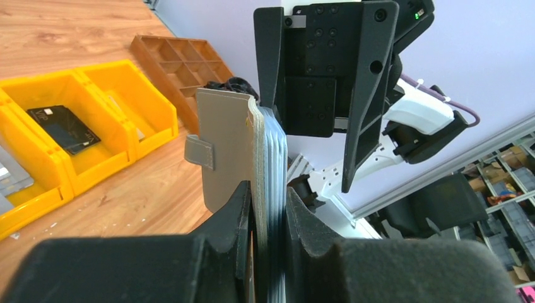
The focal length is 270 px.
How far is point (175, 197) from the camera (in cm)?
53.8
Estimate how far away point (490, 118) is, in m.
0.706
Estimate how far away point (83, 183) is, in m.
0.403
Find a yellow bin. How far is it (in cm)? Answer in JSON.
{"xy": [56, 88], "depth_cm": 44.6}
